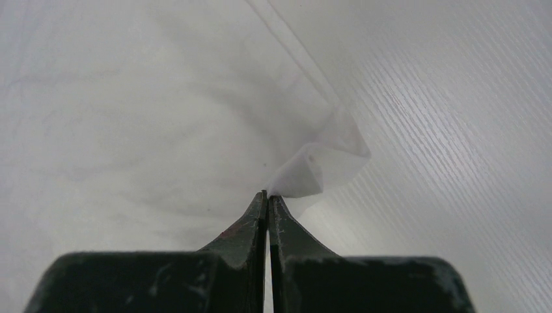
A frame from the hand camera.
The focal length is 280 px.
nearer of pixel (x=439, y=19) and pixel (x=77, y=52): Pixel (x=439, y=19).
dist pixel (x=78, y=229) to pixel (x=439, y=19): 34.9 centimetres.
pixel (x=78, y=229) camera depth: 27.2 centimetres.
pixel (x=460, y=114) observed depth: 18.3 centimetres.
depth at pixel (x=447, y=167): 19.0 centimetres.
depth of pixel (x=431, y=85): 18.4 centimetres.
